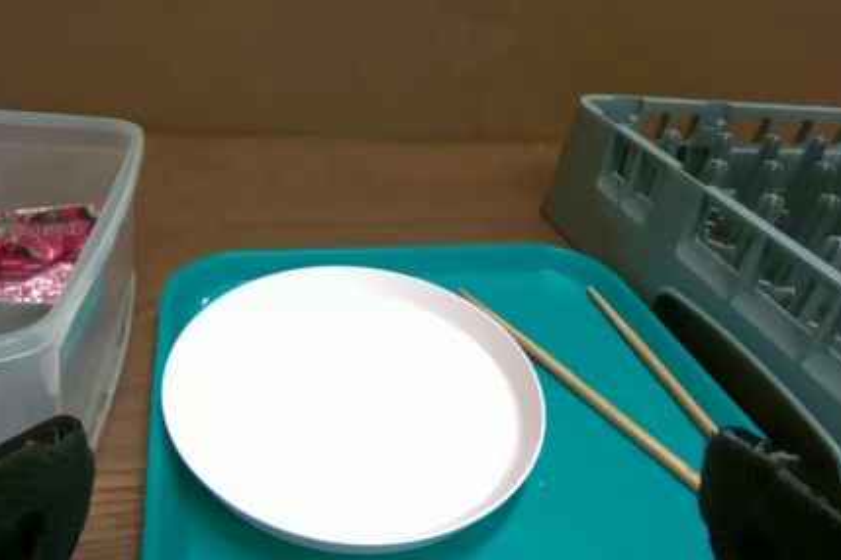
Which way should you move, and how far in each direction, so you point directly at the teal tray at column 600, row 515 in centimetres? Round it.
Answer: The planar move that aligns the end effector with the teal tray is 9 cm right and 18 cm down.
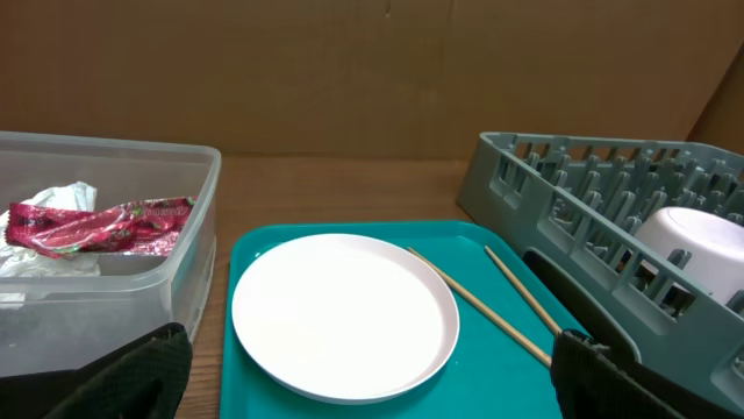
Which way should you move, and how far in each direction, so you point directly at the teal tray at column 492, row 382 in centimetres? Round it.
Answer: The planar move that aligns the end effector with the teal tray is 9 cm right and 18 cm down.
